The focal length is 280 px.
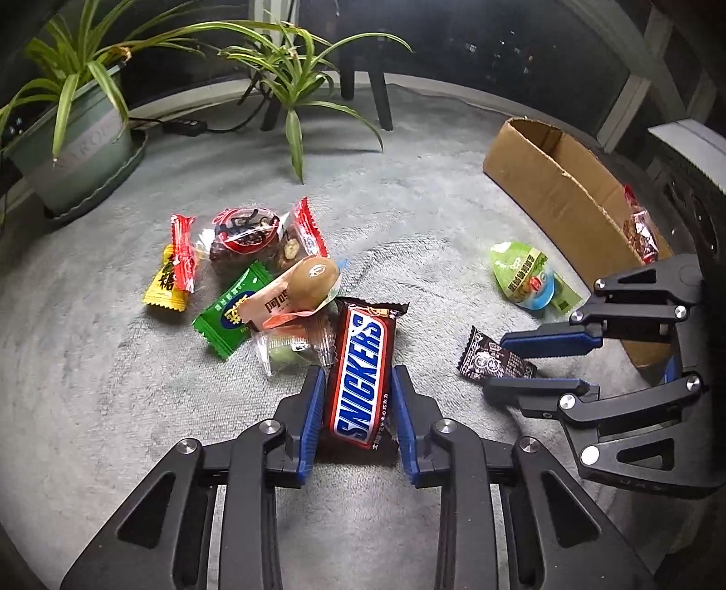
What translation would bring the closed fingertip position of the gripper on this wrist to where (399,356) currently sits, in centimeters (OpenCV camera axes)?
(2.1, -0.7, 0.7)

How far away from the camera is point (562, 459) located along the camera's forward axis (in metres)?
0.12

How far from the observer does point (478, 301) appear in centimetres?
16.1

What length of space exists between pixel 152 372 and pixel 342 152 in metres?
0.22

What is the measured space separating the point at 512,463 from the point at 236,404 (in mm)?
115

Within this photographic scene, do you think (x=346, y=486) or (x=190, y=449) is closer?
(x=190, y=449)

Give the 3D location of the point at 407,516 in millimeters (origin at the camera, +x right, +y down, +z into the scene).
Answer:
(23, 99, 99)

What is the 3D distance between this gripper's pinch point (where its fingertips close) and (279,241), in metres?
0.08

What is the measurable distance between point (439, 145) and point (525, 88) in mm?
395

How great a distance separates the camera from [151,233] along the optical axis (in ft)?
0.51

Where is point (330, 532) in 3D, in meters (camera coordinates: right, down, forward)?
(-0.012, 0.103, 0.092)

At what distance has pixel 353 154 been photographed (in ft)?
0.72

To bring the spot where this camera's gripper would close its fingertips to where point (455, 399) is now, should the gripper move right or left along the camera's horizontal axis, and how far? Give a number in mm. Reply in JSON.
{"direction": "right", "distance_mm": 50}

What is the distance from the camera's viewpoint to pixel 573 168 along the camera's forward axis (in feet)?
0.84

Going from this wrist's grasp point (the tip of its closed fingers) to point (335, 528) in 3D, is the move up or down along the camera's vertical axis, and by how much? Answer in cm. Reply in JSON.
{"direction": "down", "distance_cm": 6.6}

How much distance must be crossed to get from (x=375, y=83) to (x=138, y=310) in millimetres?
275

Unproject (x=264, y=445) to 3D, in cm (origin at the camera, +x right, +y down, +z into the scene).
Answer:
(-2.7, 4.2, 7.0)

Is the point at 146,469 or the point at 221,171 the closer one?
the point at 146,469

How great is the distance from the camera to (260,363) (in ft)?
0.42

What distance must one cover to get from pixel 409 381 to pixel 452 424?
0.03m

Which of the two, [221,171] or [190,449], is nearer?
[190,449]

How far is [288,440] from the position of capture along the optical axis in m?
0.07

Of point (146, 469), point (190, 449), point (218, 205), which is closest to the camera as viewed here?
point (190, 449)

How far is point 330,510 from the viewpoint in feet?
0.32

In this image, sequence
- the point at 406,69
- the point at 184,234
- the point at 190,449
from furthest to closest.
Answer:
the point at 406,69 > the point at 184,234 > the point at 190,449

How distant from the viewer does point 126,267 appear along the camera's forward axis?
141 mm
